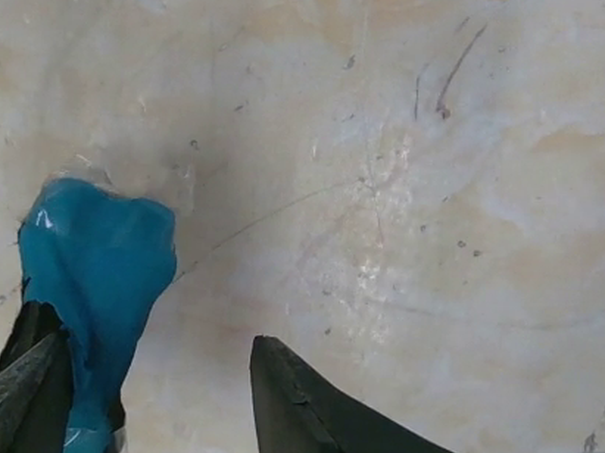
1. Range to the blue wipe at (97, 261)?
The blue wipe at (97, 261) has a depth from the camera of 5.4 inches.
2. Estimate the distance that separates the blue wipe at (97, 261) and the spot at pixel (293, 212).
The real-world distance between the blue wipe at (97, 261) and the spot at pixel (293, 212) is approximately 3.0 inches.
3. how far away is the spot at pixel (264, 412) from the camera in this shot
From the viewpoint of this photo, the spot at pixel (264, 412) is 4.9 inches away.
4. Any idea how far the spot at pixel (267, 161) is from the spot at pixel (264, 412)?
The spot at pixel (264, 412) lies at a distance from the spot at pixel (267, 161) of about 3.6 inches.
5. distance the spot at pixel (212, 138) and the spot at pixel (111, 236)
Measured point to point, the spot at pixel (212, 138) and the spot at pixel (111, 236) are 2.5 inches apart.
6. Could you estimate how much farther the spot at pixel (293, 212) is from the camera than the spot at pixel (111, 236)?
The offset in depth of the spot at pixel (293, 212) relative to the spot at pixel (111, 236) is 2.4 inches.
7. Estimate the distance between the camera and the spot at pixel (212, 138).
The camera sees the spot at pixel (212, 138) at a depth of 7.6 inches.
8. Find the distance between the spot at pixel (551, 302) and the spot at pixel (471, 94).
The actual distance between the spot at pixel (551, 302) and the spot at pixel (471, 94) is close to 2.7 inches.
